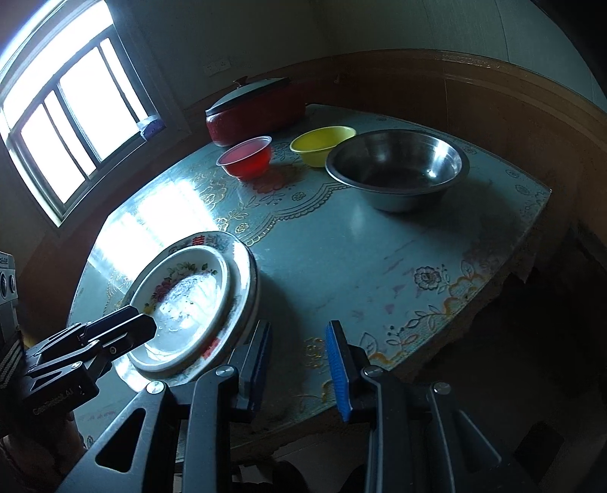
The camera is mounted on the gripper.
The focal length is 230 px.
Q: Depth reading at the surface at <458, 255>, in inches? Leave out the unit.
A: 7.5
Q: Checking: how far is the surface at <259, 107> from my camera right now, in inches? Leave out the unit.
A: 20.5
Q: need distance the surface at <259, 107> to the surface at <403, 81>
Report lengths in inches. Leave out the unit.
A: 36.4
